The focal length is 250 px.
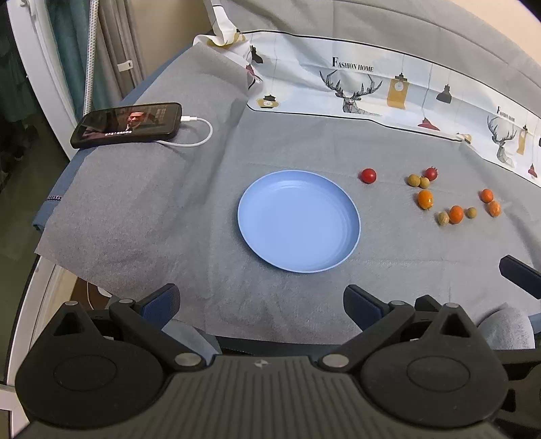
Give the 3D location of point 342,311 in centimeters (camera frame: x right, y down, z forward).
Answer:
(11.1, 12.1, 32.8)

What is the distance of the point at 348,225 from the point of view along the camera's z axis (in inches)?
15.47

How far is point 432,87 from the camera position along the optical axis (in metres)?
0.540

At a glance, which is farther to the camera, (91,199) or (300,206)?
(300,206)

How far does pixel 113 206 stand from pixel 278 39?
0.591 meters

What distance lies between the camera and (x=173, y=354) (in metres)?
0.061

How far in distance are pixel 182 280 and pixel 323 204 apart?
0.257 meters

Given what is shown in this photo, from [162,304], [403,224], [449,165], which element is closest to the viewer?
[162,304]

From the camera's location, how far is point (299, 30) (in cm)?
50.4

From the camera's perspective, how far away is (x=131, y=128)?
0.275 meters

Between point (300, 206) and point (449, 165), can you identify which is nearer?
point (300, 206)

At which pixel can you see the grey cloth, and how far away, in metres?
[202,189], 0.371 metres

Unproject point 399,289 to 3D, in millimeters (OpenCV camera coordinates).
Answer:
(212, 99, 344)

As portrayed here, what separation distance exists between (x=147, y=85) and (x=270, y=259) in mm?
362

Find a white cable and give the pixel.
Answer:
(211, 133)

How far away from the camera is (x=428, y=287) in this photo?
342 mm

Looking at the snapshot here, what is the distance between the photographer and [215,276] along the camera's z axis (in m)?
0.347

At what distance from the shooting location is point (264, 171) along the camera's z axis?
465 millimetres

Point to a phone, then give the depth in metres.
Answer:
(126, 124), 0.279 metres

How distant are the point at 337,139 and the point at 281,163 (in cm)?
16.1
